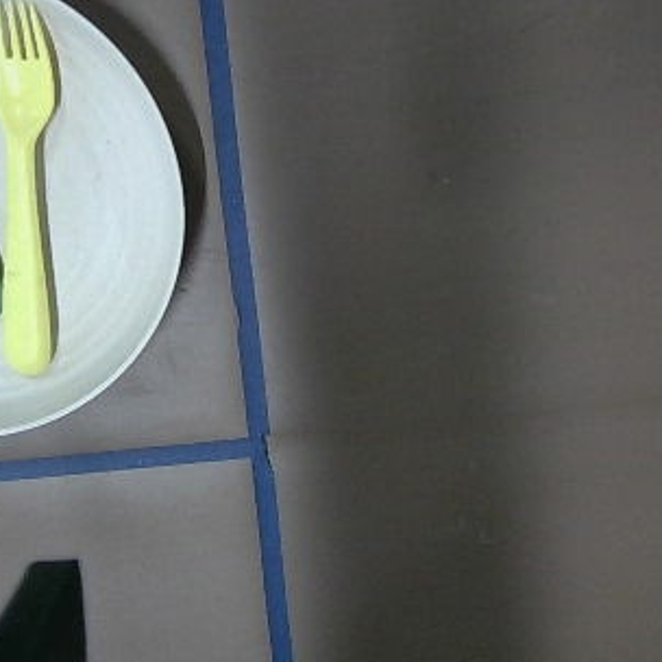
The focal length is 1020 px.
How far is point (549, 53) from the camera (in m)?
0.42
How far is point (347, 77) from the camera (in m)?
0.43
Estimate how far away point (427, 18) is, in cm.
42.1
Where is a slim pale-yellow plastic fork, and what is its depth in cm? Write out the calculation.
Position in the image: (27, 75)
Opposite edges: (27, 1), (27, 373)
Span in the image = 373 - 1 = 372 px
Physical span ≈ 15.8 cm
Distance from the camera = focal length × physical span / span in the image = 1020 × 15.8 / 372 = 43.3 cm
